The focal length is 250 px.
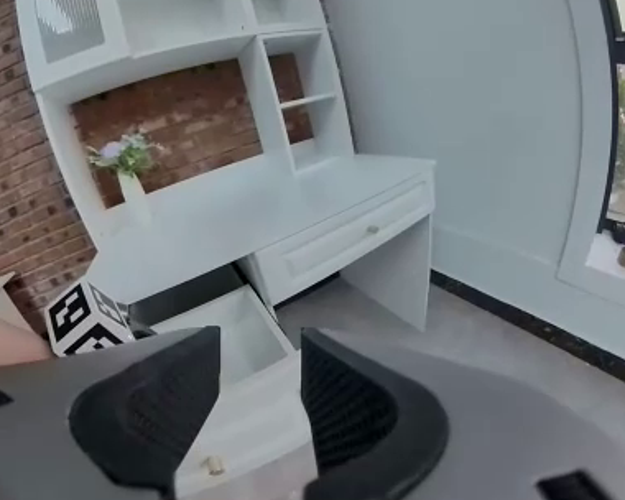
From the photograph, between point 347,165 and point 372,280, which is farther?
point 372,280

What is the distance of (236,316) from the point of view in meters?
0.584

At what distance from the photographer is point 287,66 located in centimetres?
98.9

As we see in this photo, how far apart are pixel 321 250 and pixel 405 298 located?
2.405 ft

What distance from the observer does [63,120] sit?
478 mm

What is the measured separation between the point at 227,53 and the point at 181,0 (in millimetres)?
314

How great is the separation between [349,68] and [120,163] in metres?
1.186

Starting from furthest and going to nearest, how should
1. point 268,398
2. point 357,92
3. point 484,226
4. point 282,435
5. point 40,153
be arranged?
point 357,92 > point 484,226 > point 40,153 > point 282,435 > point 268,398

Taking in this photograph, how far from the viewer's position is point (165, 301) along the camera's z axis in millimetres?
702

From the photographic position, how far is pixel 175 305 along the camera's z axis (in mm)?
695

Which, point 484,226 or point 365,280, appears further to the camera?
point 365,280

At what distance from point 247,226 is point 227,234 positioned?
0.053 metres

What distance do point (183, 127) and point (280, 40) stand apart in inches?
20.87

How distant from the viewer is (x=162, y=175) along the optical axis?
0.879 metres

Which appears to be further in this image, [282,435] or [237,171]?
[237,171]

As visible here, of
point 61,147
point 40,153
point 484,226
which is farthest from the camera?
point 484,226

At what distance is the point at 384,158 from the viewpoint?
0.882 metres

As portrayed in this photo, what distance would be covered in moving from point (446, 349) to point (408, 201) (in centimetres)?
74.7

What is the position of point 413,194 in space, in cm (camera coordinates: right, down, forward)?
(30.6, -15.5, 73.3)

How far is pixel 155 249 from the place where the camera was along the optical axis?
548 millimetres

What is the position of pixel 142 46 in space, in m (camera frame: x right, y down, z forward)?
(-0.602, -0.747, 0.585)

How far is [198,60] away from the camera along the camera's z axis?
0.681 metres

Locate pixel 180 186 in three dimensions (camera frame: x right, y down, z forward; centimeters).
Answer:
(-52.5, -24.5, 87.6)
